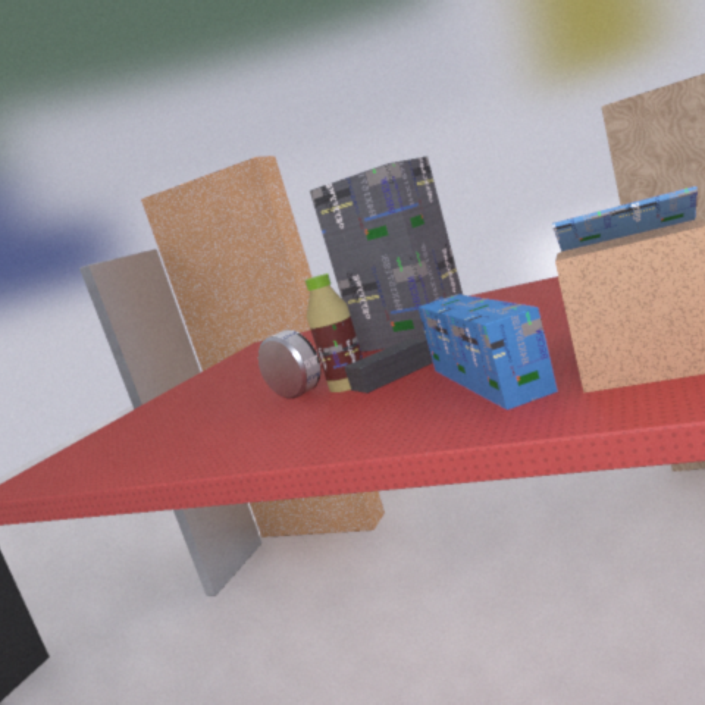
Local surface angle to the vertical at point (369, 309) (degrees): 0
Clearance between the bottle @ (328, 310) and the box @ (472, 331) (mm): 94
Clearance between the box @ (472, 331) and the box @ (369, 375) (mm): 33
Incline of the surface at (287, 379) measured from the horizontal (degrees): 90
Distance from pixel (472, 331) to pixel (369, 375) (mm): 190
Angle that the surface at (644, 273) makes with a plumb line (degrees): 0
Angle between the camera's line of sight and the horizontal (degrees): 12
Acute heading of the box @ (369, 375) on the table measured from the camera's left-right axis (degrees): 31
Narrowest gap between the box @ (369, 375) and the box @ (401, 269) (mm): 86
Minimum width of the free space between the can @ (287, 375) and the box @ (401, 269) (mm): 154
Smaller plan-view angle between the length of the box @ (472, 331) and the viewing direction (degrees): 8
